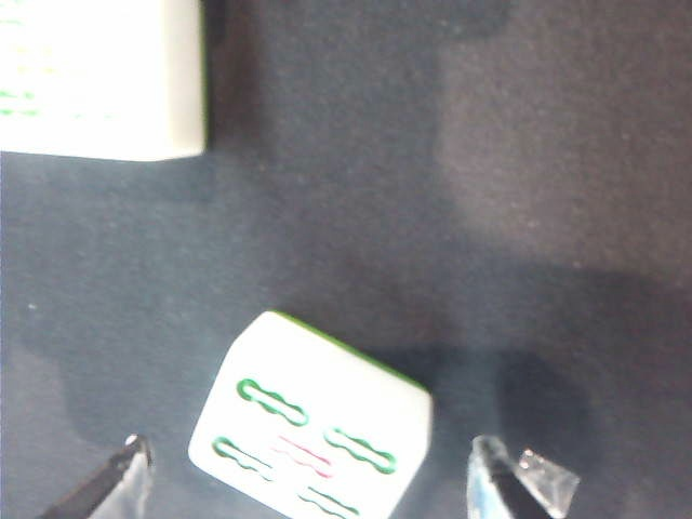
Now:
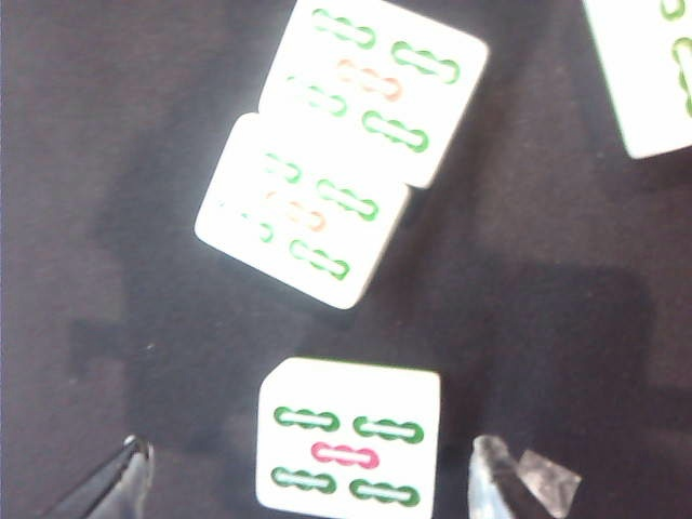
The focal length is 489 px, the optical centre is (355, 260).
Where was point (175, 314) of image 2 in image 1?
[36, 260]
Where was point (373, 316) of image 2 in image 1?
[232, 171]
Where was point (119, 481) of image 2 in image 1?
on the gripper
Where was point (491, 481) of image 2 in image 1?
on the gripper
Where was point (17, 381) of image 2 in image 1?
out of view
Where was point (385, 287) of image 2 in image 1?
[229, 130]
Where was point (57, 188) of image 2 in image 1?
out of view
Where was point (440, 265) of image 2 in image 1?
[276, 74]
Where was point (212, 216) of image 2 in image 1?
out of view
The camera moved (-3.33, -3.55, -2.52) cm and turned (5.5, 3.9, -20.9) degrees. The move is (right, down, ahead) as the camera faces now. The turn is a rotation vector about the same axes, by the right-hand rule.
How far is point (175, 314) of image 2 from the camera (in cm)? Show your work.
Match in image 1: (36, 260)
Lens distortion: small
Without the rotation = (36, 260) rotated by (-5.5, -3.9, 20.9) degrees = (3, 182)
Shift in x = 3 - 175 = -172 px
Pixels from centre = 3 - 355 = -352 px
Depth = (focal length × move right - pixels from centre × move ahead) / shift = (489 × (-3.33) - (-352) × (-2.52)) / (-172) = (-1628.37 - 887.04) / (-172) = -2515.41 / (-172) = 14.6 cm
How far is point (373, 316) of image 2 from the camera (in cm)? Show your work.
Match in image 1: (232, 171)
Lens distortion: small
Without the rotation = (232, 171) rotated by (-5.5, -3.9, 20.9) degrees = (231, 173)
Shift in y = 173 - 316 = -143 px
Pixels from centre = 173 - 260 = -87 px
Depth = (focal length × move down - pixels from centre × move ahead) / shift = (489 × (-3.55) - (-87) × (-2.52)) / (-143) = (-1735.95 - 219.24) / (-143) = -1955.19 / (-143) = 13.7 cm
